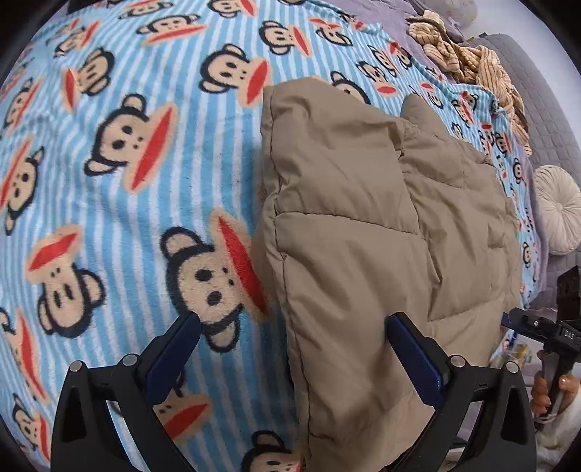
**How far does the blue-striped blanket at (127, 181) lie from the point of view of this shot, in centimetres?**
It's roughly 11.1 centimeters from the lens.

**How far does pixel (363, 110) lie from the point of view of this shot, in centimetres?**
It's roughly 12.3 centimeters from the lens.

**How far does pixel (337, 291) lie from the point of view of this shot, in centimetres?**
It's roughly 9.7 centimeters from the lens.

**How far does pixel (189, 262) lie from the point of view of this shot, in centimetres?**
It's roughly 12.5 centimeters from the lens.

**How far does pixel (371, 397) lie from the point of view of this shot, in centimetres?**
It's roughly 9.5 centimeters from the lens.

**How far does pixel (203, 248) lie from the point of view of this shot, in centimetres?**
It's roughly 12.8 centimeters from the lens.

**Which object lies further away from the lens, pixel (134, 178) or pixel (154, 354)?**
Looks like pixel (134, 178).

